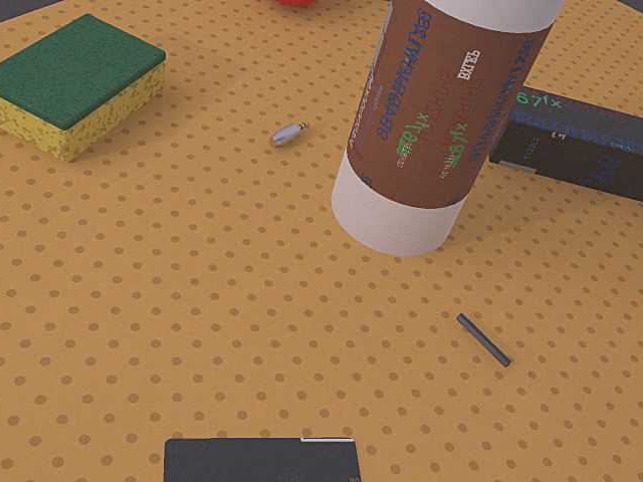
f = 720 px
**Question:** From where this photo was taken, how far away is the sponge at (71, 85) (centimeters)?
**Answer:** about 41.5 cm

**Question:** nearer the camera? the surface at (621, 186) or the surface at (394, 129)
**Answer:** the surface at (394, 129)

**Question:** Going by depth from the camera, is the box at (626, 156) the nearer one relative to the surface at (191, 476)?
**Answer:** no

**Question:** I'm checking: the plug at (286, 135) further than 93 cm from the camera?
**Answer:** no

